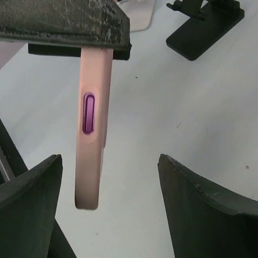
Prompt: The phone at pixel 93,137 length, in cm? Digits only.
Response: 7.6

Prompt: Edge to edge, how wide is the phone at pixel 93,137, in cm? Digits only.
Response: 1.4

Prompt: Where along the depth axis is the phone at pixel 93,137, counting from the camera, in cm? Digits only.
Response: 11.0

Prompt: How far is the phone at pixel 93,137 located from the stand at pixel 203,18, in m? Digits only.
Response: 0.320

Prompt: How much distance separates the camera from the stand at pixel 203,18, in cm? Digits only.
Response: 34.2

